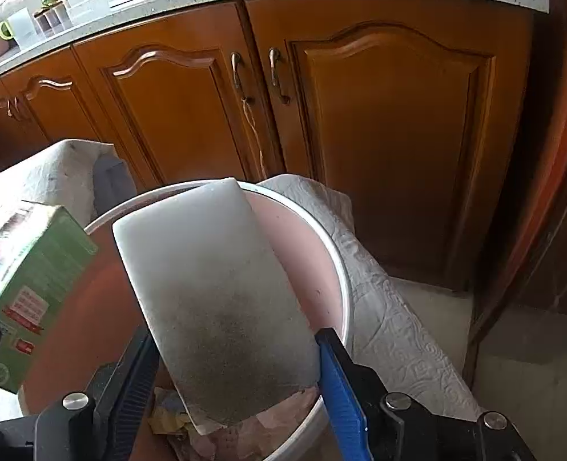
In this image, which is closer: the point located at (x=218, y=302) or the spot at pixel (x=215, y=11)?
the point located at (x=218, y=302)

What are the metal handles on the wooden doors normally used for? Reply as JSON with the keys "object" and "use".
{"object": "cabinet handle", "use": "pulling the cabinet door open or closed"}

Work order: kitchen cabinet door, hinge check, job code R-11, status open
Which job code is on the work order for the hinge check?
Job code R-11

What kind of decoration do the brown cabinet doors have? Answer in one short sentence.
The doors have raised panels with curved, arched tops.

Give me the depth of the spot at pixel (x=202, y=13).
508 mm

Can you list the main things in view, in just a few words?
White block-like item, round bin, green box, wooden cabinets, gripper fingers

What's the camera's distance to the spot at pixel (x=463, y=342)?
767 mm

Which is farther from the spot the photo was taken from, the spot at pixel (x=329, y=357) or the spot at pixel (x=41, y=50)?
the spot at pixel (x=41, y=50)

